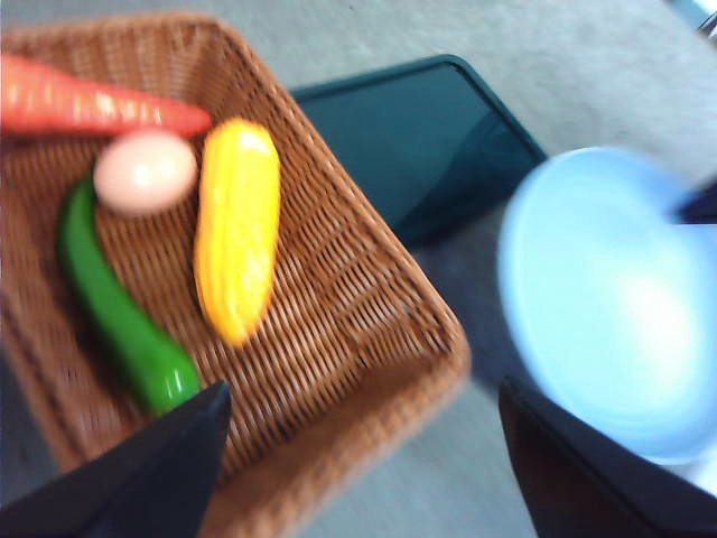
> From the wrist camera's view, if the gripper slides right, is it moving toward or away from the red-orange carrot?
away from
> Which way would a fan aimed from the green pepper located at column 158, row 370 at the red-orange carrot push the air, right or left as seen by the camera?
left
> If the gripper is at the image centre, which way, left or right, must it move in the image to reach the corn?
left
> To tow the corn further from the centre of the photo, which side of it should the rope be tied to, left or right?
left
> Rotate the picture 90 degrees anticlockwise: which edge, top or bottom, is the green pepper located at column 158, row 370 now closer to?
bottom
